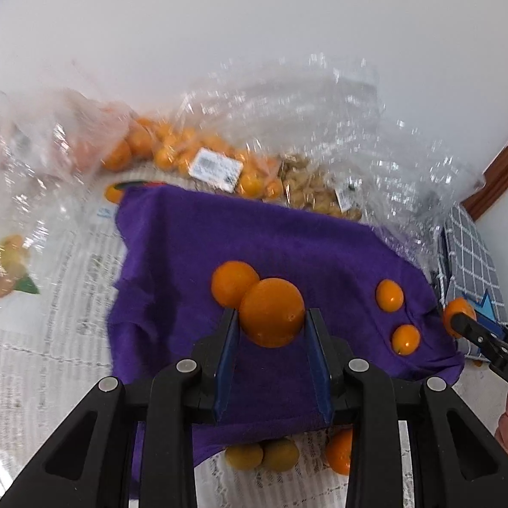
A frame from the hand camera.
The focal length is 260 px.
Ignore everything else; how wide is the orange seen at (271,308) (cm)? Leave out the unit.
3.0

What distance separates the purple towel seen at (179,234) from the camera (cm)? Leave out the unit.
23.1

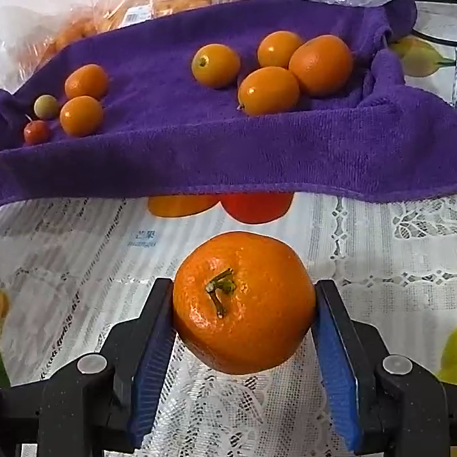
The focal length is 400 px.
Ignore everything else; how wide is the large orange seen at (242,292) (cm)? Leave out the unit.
3.8

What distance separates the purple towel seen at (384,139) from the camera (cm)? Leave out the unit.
16.1

